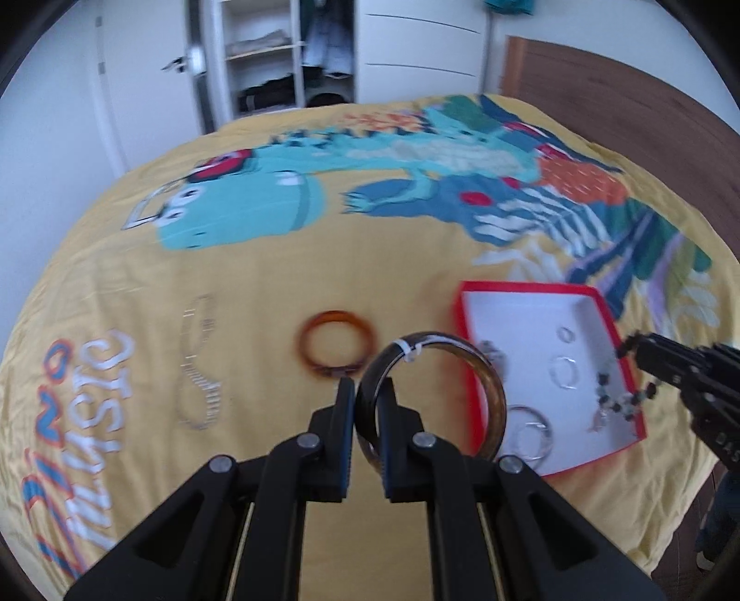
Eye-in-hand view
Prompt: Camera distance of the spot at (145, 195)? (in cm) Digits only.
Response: 54.4

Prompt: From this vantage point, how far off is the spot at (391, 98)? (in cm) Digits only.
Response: 118.8

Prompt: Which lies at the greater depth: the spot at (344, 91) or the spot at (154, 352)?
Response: spot at (344, 91)

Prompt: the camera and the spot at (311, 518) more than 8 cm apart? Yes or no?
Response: Yes.

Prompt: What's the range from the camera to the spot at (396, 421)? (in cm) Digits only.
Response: 8.7

